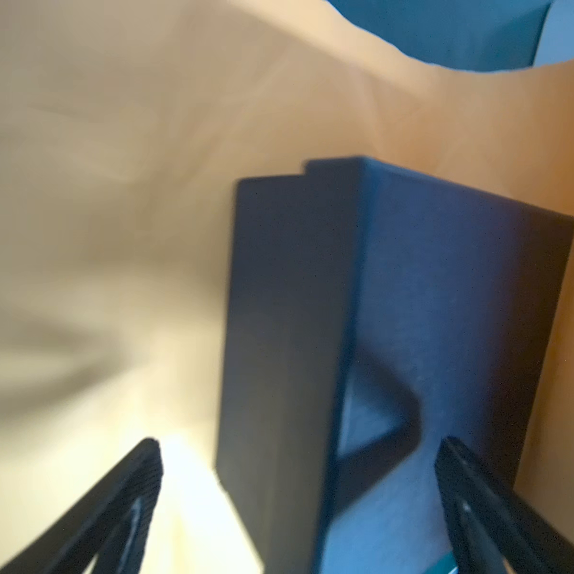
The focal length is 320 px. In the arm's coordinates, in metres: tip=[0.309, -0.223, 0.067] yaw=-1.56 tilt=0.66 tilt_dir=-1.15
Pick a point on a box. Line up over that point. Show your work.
Box: pixel (390, 324)
Spot straight below the gripper: (300, 462)
Gap right in the image ~ 0.017 m
Gap up in the image ~ 0.042 m
Image right, in the arm's axes = (cos(yaw), sin(yaw)) = (cos(-1.56), sin(-1.56)) = (0.011, -1.000)
Image up, in the arm's axes = (-sin(yaw), cos(yaw)) = (1.000, 0.011)
Move = gap right * image right + gap up * image up = 0.017 * (0.011, -1.000) + 0.042 * (1.000, 0.011) = (0.042, -0.017) m
New position = tip + move = (0.309, -0.223) + (0.042, -0.017) = (0.351, -0.240) m
Length of the move = sqrt(0.042**2 + (-0.017)**2) = 0.045 m
Lined up already (within 0.02 m)? 0.045 >= 0.02, so no
